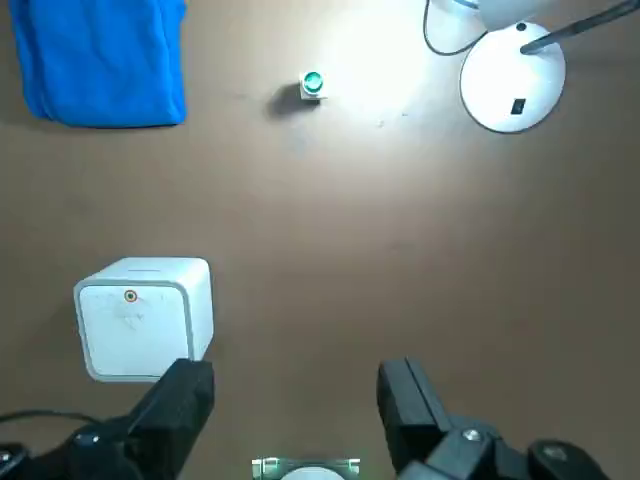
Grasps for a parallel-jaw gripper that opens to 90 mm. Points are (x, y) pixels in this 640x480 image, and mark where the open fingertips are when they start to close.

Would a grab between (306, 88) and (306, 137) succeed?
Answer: No

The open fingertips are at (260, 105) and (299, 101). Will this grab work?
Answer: No

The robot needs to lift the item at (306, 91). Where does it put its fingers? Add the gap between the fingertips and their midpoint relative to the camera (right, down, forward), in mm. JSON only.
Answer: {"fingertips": [[314, 66], [314, 106]], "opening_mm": 48, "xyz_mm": [-11, -201, 492]}

